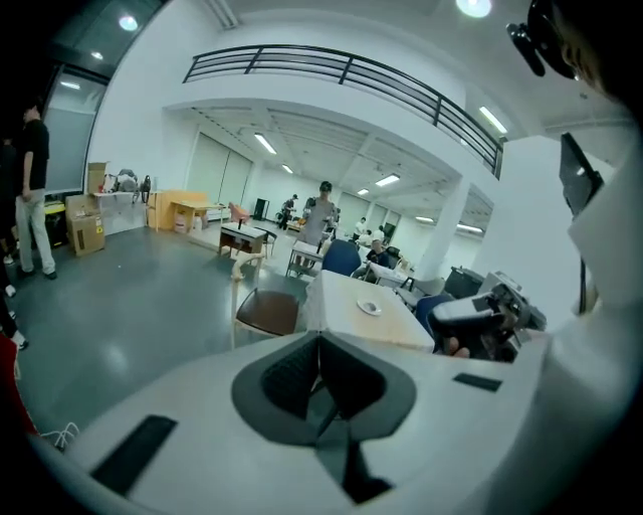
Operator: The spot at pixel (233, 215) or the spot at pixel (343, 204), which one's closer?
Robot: the spot at pixel (233, 215)
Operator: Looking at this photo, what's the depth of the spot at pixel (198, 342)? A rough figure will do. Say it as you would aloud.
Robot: eighty-three centimetres
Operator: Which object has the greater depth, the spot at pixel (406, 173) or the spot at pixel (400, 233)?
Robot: the spot at pixel (400, 233)
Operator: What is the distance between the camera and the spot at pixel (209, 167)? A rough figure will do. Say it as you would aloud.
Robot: three hundred forty-six centimetres
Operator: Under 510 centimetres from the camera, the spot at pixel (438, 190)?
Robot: yes
